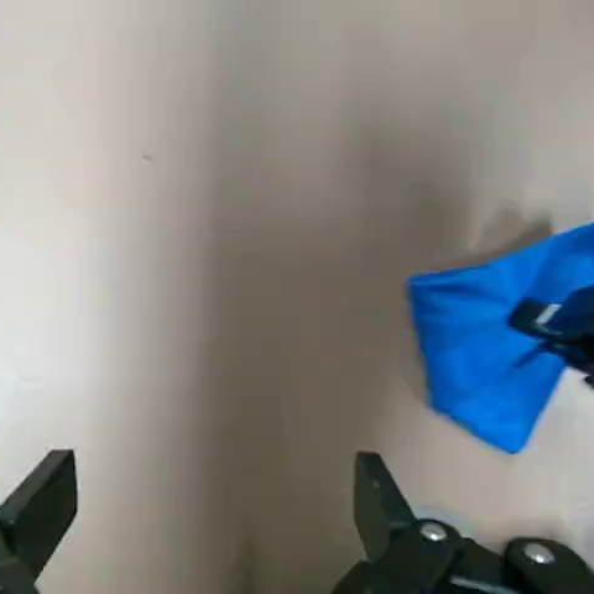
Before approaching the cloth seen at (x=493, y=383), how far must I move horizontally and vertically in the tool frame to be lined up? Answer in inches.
The gripper should go 7.5 inches right and 1.3 inches down.
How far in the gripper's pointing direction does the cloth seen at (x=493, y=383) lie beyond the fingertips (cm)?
Still 20.1 centimeters.
